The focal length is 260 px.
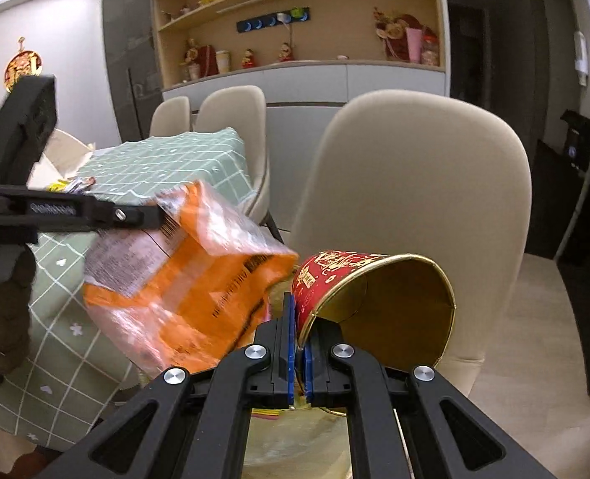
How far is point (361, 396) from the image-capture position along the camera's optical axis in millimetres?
58

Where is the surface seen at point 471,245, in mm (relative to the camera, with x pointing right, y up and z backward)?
(257, -10, -315)

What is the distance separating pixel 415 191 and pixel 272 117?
102.2 cm

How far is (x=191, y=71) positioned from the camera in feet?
4.48

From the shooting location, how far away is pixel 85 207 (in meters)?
0.10

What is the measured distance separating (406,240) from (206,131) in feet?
3.19

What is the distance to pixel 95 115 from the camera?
1570mm

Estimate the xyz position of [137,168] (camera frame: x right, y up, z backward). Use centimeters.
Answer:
(-34.6, 15.6, -48.0)

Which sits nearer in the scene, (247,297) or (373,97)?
(247,297)

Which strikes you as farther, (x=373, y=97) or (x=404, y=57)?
(x=404, y=57)

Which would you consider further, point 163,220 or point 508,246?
point 508,246

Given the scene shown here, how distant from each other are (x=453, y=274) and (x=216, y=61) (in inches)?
70.01

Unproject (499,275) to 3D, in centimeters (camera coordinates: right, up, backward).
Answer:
(29.6, -5.3, -28.8)

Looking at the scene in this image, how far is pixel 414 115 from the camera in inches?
13.44

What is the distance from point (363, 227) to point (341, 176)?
9.8 cm

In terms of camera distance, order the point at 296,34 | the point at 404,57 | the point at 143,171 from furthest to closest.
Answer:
the point at 296,34 > the point at 404,57 > the point at 143,171

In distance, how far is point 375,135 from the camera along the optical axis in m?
0.39

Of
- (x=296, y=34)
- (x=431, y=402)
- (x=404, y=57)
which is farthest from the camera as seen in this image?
(x=296, y=34)

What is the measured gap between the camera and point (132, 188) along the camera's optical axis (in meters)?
0.38

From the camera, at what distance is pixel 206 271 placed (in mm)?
174

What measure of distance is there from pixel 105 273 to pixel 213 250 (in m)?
0.09

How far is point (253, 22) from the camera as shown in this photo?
112.3cm

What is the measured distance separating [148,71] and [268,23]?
3.046 ft
